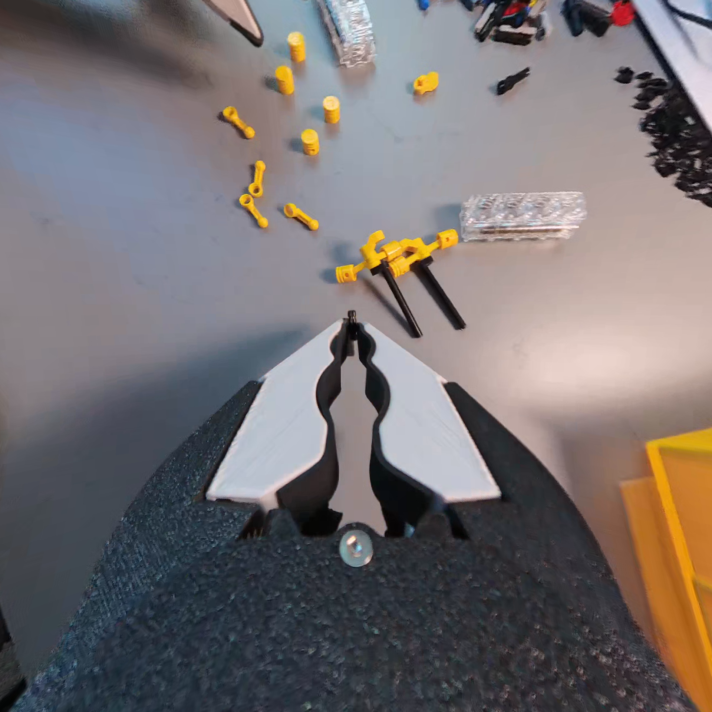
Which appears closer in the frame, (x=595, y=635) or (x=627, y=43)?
(x=595, y=635)

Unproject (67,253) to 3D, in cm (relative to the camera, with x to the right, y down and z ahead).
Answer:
(-17.0, -6.0, 17.6)

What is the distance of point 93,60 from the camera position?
18.8cm

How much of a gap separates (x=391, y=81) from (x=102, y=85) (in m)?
0.182

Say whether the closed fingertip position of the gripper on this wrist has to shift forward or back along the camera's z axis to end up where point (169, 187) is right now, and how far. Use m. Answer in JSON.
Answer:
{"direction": "forward", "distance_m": 0.030}

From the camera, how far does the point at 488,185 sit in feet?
0.625

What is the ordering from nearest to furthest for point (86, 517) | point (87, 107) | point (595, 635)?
point (595, 635), point (86, 517), point (87, 107)

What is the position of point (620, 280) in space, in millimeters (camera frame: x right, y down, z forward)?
(166, -47, 187)

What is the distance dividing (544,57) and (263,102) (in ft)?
0.622

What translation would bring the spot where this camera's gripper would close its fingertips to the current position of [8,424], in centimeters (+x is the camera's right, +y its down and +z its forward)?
(-19.2, 5.2, 1.3)

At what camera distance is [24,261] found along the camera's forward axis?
175 mm

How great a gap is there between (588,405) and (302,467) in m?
0.186

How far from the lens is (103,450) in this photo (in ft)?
0.545

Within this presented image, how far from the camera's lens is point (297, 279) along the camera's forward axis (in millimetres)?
180

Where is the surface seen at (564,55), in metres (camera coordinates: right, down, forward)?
(0.141, -0.203, 0.201)

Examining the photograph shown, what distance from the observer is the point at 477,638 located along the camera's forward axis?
0.138ft

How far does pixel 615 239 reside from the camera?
0.190 meters

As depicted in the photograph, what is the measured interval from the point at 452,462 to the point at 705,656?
0.218m

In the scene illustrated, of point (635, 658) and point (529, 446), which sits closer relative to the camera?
point (635, 658)

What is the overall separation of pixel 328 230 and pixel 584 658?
192 millimetres

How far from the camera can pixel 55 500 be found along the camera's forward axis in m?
0.163

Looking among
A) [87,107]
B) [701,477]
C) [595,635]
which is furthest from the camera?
[87,107]

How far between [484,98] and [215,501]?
0.266 meters

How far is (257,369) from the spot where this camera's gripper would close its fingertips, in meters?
0.065

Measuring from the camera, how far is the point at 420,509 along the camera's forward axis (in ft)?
0.221

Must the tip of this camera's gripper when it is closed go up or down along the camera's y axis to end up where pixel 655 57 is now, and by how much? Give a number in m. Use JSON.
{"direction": "up", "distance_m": 0.189}

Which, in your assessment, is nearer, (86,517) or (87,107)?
(86,517)
